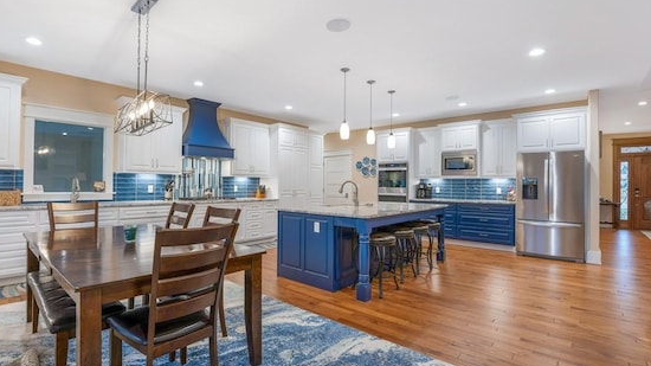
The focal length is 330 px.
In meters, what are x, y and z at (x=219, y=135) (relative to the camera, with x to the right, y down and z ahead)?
(-1.89, -0.84, 5.79)

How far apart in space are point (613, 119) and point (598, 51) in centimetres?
505

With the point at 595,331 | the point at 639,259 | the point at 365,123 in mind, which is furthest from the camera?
the point at 365,123

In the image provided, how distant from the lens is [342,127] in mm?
4173

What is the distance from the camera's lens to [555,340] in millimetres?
2616

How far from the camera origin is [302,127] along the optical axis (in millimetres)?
7728

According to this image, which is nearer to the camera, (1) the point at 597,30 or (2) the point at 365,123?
(1) the point at 597,30

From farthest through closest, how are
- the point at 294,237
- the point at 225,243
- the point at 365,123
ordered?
the point at 365,123 > the point at 294,237 > the point at 225,243

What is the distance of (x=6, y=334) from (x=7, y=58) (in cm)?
321

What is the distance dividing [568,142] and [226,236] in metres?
5.81

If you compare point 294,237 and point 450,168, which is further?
point 450,168

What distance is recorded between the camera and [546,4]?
2.70m

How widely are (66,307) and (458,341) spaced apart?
261cm

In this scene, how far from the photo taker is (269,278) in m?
4.11

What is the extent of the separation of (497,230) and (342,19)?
4.88 m

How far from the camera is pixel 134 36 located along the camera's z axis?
3.19 metres

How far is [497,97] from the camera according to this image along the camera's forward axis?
18.2 ft

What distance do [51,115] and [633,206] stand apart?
12.8m

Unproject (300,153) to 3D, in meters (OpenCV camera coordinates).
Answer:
(-0.58, -0.65, 7.28)

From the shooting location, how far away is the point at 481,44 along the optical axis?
11.3ft

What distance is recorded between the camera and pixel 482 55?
12.2 ft

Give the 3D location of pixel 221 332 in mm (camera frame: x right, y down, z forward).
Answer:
(-812, 1160, 2565)

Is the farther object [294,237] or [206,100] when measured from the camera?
[206,100]
